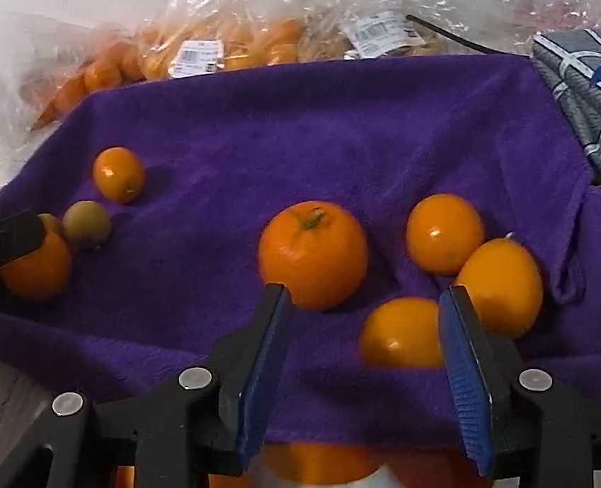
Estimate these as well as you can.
**How far does pixel (69,286) lie from the point of view of this shot?**
8.5 inches.

**How far away from the viewer does pixel (157,63) sit?**
14.5 inches.

**Does pixel (431,448) fall at a range of less than 10 inches from the camera?**
Yes.

**Estimate the distance from the camera to pixel (53,54).**
13.2 inches.

**Is pixel (438,242) nearer to the point the photo was taken from than pixel (28,93)?**
Yes.

**Range to pixel (571,168)?**
6.1 inches.

**Estimate, in the real 3D scene, the distance from pixel (157,63) to pixel (28,93).**
5.1 inches.

